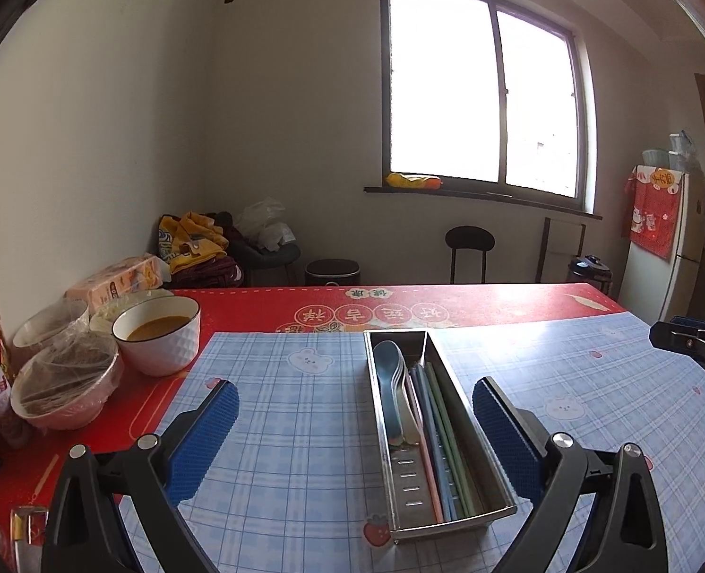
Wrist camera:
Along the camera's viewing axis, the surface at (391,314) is 0.538 m out.
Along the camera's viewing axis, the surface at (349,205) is 1.291 m out.
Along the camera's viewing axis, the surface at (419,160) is 1.363 m out.
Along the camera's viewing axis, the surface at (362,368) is 0.382 m out.
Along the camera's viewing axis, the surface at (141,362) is 0.307 m out.
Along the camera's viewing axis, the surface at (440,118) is 1.287 m out.
